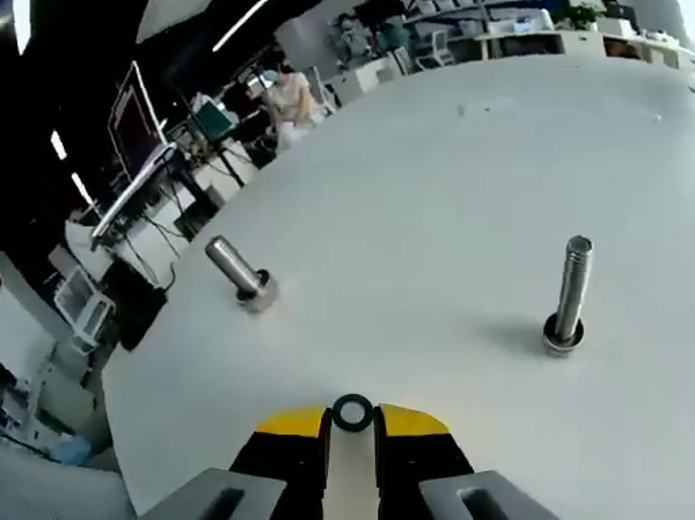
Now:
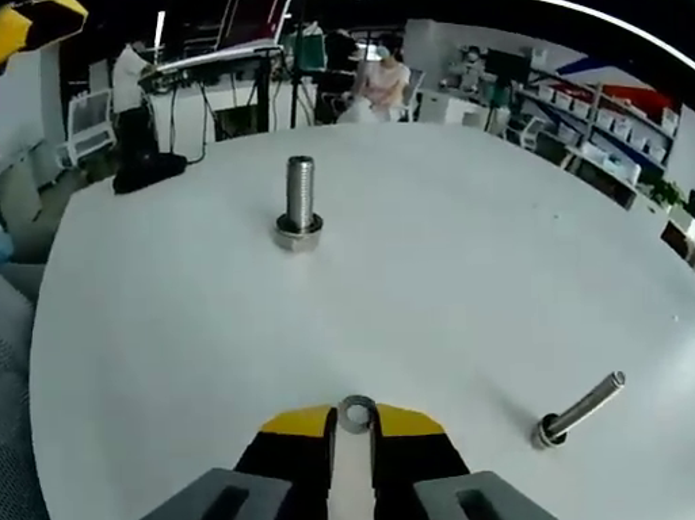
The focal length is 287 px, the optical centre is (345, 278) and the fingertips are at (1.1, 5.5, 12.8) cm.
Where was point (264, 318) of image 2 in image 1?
[259, 379]
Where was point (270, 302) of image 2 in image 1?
[259, 363]
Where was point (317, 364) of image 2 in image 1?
[310, 391]
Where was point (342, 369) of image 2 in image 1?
[330, 382]
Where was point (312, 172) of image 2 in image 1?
[229, 245]
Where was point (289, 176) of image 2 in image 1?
[215, 259]
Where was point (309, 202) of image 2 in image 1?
[245, 266]
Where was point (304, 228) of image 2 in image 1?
[258, 287]
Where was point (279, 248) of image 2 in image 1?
[250, 314]
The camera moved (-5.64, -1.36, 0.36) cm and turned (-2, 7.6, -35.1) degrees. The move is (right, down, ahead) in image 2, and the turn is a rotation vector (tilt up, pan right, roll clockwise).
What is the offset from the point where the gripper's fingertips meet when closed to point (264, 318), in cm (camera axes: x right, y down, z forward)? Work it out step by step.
Match in image 1: (259, 379)
Lens distortion: too large to triangulate
Estimated depth ≈ 16.1 cm
Right of the camera ≈ -4.7 cm
Down from the camera ≈ 2.4 cm
From the fingertips = (right, down, depth) − fingertips = (-4.7, 2.4, 16.1) − (1.1, 5.5, 12.8) = (-5.8, -3.1, 3.3) cm
Is that point where the fingertips would close? no
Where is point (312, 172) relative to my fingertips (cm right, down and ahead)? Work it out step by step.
Match in image 1: (229, 245)
Lens distortion: small
Without the rotation = (229, 245) rotated by (2, -7.6, 35.1) degrees = (230, 157)
Disparity in x = 230 − 312 = -82 px
Pixels from centre = 230 − 345 = -115 px
Depth = (focal length × move right − pixels from centre × move ahead) ÷ disparity = (287 × (-5.64) − (-115) × 0.36) ÷ (-82) = (-1618.68 − (-41.4)) ÷ (-82) = -1577.28 ÷ (-82) = 19.2 cm
Right of the camera ≈ -2.4 cm
Down from the camera ≈ -7.5 cm
From the fingertips = (right, down, depth) − fingertips = (-2.4, -7.5, 19.2) − (1.1, 5.5, 12.8) = (-3.5, -13.0, 6.4) cm
Is that point where the fingertips would close? no
